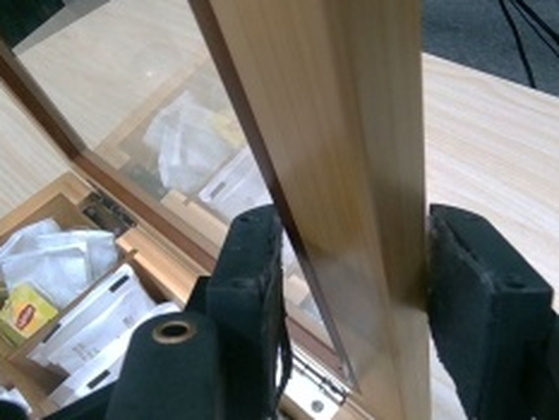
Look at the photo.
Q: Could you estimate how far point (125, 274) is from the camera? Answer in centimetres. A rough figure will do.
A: 24
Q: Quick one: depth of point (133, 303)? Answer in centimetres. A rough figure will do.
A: 25
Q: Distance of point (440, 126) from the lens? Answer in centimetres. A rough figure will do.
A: 37
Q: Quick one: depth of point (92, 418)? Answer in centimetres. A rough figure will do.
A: 7
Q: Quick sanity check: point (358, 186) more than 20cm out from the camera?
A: no
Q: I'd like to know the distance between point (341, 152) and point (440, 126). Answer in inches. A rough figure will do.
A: 13
